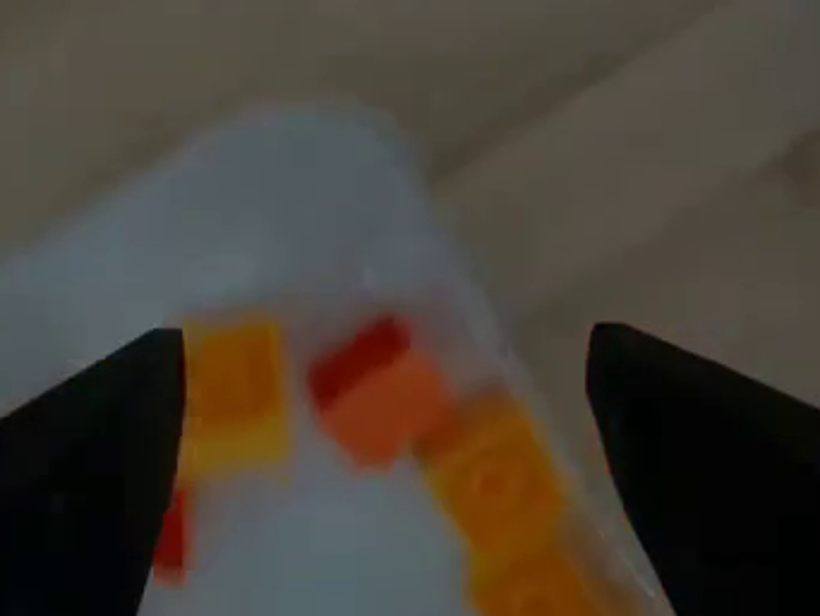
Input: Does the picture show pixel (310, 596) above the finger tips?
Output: No.
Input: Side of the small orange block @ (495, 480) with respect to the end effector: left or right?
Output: Right!
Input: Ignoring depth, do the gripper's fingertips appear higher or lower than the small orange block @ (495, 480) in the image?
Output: The gripper's fingertips are higher in the image.
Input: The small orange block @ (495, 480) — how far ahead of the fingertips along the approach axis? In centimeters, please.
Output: Roughly 6.3 cm ahead of the tips.
